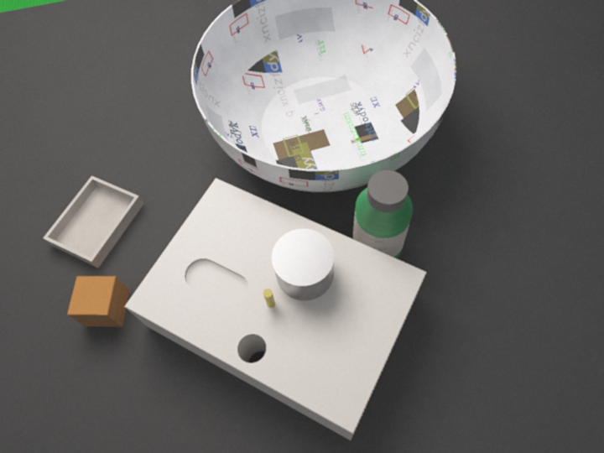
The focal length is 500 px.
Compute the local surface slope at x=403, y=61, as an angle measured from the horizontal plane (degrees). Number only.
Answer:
53
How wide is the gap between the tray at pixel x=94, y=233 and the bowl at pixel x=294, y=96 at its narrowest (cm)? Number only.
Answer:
9.7
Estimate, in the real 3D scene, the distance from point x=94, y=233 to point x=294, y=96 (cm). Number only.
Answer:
25.4
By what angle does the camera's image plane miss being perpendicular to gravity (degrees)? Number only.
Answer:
28
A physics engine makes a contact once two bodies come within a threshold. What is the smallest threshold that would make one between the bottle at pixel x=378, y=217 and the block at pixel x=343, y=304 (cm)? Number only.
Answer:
0.7
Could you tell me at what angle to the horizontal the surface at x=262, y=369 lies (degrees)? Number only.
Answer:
0
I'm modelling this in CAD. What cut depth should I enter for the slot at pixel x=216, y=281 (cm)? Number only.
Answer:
0.4
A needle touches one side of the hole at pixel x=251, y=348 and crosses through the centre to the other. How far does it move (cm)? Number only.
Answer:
2.2
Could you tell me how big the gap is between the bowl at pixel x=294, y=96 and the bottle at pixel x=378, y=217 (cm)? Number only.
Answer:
1.0
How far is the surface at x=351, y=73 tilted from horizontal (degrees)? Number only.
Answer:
35
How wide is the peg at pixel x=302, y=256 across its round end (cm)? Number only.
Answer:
4.6
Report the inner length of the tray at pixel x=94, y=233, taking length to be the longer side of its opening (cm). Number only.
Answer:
7.1
